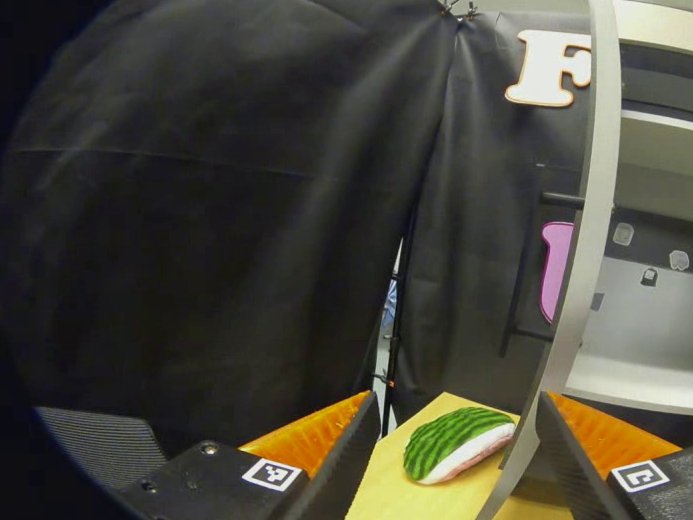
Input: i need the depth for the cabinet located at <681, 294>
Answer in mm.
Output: That's 371 mm.
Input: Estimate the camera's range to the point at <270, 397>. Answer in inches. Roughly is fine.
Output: Roughly 24 in from the viewpoint.
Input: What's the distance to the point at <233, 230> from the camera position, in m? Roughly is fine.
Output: Maybe 0.51 m.
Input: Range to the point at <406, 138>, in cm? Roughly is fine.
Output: Its depth is about 74 cm.
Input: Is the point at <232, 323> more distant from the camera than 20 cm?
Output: yep
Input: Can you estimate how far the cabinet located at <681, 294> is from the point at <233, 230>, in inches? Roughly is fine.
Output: 34 in
